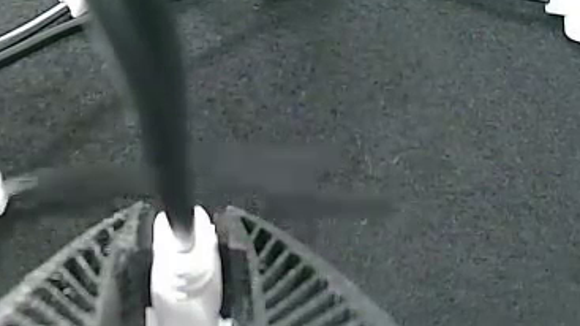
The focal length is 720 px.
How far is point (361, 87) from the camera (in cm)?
24.9
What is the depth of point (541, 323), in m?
0.208
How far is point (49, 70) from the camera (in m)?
0.257
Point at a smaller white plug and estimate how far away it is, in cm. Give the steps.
Pixel: (184, 299)
Endpoints: (150, 288), (222, 288)
Size in the image = 222 - 150 = 72 px
Actual size ~ 1.2 cm
Distance = focal length * actual size / size in the image = 720 * 1.2 / 72 = 12.0 cm
